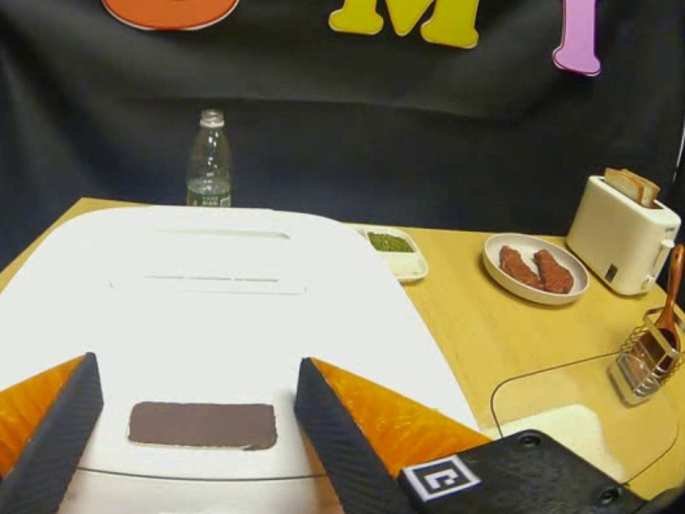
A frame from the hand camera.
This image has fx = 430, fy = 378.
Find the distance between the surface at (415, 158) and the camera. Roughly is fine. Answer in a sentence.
It's roughly 84 cm from the lens.
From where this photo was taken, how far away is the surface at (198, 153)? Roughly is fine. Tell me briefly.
50 cm.
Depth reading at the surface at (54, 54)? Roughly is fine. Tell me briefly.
53 cm from the camera.
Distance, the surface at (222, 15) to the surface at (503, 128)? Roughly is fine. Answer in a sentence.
That's roughly 64 cm.
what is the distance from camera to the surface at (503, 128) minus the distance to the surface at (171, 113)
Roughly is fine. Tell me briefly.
About 17 cm further away.
